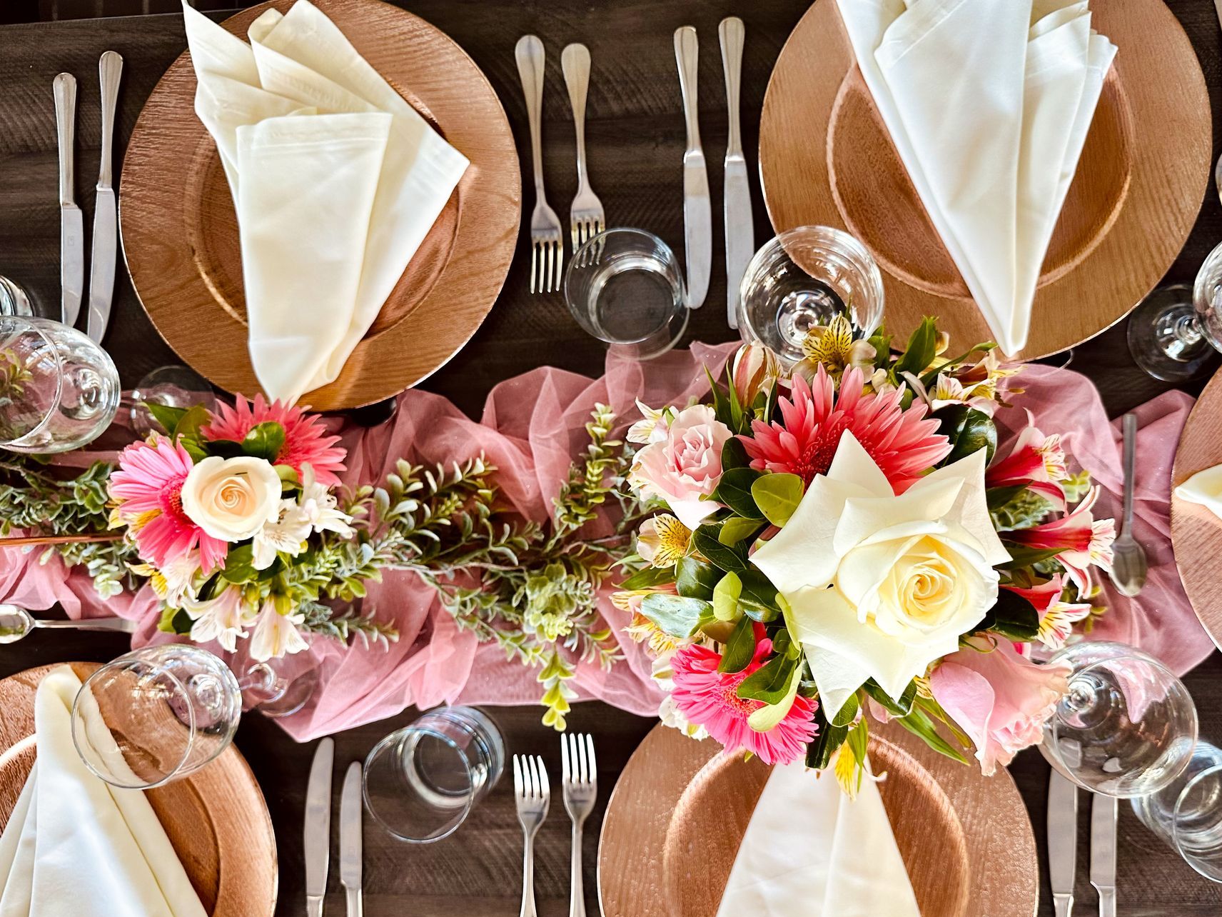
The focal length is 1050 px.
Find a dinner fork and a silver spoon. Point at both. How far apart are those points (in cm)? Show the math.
Dinner fork: at (579, 812), depth ~ 77.1 cm
Silver spoon: at (1125, 540), depth ~ 72.8 cm
Offset across the image ~ 43.3 cm
Depth offset = 77.1 - 72.8 = 4.3 cm
Total distance = sqrt(offset across the image**2 + depth offset**2) = sqrt(43.3**2 + 4.3**2) = 43.5 cm
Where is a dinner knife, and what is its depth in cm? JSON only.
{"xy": [735, 166], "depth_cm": 76.4}
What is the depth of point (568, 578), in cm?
69.1
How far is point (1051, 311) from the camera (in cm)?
71.6
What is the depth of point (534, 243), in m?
0.777
